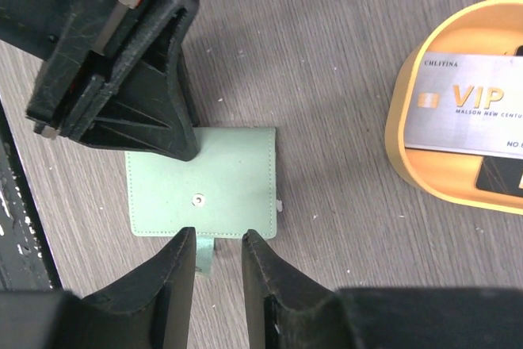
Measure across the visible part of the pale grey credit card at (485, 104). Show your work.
True span ≈ 5.6 cm
Edge pixels: (483, 154), (488, 55)
Span in pixels = √((488 - 483)² + (154 - 55)²) = 99 px
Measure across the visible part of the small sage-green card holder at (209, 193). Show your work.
True span ≈ 10.3 cm
Edge pixels: (127, 183), (275, 183)
Span in pixels = 275 - 127 = 148 px
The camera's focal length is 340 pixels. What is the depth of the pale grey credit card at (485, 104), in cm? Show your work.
Distance = focal length · true span / span in pixels = 340 · 5.6 / 99 = 19.2 cm
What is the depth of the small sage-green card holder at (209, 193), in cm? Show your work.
Distance = focal length · true span / span in pixels = 340 · 10.3 / 148 = 23.7 cm
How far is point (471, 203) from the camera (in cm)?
17.6
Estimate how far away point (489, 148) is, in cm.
20.0
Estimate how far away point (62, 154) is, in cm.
26.8
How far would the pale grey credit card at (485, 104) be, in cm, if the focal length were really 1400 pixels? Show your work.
Distance = focal length · true span / span in pixels = 1400 · 5.6 / 99 = 79.2 cm
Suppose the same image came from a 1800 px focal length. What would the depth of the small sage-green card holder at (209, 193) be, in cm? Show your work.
Distance = focal length · true span / span in pixels = 1800 · 10.3 / 148 = 125.3 cm
